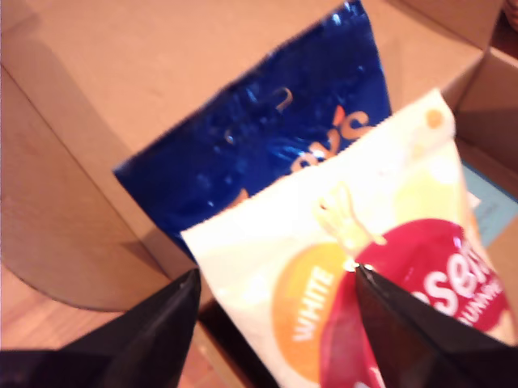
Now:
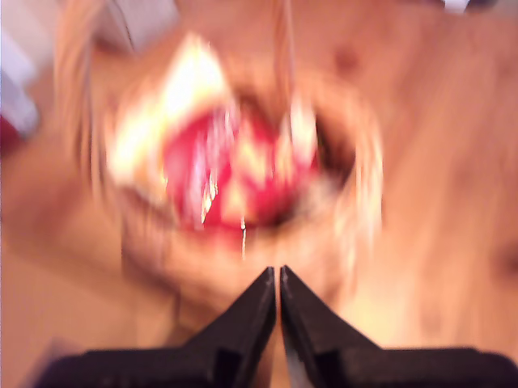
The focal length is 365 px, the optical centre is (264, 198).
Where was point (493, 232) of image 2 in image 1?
out of view
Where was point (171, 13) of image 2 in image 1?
out of view
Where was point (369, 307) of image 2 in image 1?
out of view
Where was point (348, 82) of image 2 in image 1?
out of view
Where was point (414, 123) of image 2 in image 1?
out of view
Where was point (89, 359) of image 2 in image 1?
on the gripper
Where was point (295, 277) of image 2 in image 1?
on the gripper
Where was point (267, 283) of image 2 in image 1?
on the gripper
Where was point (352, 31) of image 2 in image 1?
out of view
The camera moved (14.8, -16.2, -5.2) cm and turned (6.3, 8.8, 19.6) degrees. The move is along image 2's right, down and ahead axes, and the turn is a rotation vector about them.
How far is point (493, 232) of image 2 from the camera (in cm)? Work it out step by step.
Match in image 1: out of view, so can't triangulate
Depth: about 32.3 cm
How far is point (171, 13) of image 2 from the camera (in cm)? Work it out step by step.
Match in image 1: out of view, so can't triangulate
Depth: about 53.5 cm
